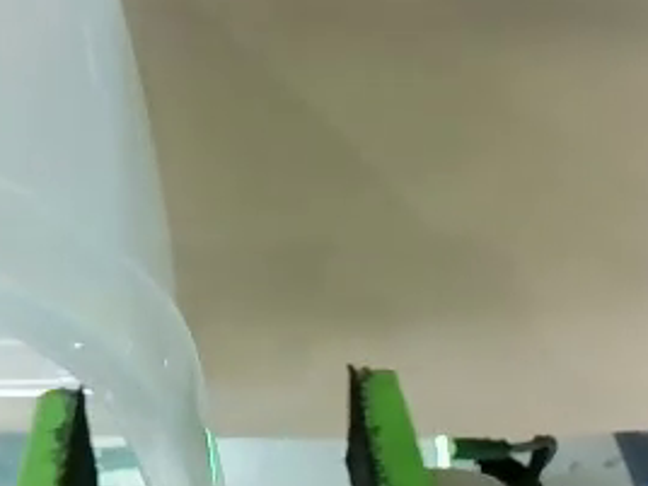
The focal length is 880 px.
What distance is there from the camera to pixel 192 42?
0.167 meters

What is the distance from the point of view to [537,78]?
0.180 m

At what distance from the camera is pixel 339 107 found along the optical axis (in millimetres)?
183

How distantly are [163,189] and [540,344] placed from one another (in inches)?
4.76

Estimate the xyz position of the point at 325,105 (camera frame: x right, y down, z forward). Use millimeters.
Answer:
(1, -29, 182)

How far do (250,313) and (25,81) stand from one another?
94 millimetres

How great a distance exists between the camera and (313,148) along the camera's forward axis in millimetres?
191

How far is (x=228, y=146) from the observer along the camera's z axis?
0.616 ft

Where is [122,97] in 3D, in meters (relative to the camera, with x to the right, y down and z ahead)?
(-0.040, -0.029, 0.170)

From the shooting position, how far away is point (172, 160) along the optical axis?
0.190 m

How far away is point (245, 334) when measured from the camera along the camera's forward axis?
0.783ft

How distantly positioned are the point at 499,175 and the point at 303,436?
0.401 ft

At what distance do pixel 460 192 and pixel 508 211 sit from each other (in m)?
0.015

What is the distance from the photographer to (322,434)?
0.282 m

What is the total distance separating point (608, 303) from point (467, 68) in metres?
0.095

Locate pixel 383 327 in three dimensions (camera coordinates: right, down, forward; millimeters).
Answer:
(16, 23, 239)

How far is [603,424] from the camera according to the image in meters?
0.290

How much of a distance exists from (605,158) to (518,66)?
3.7 cm
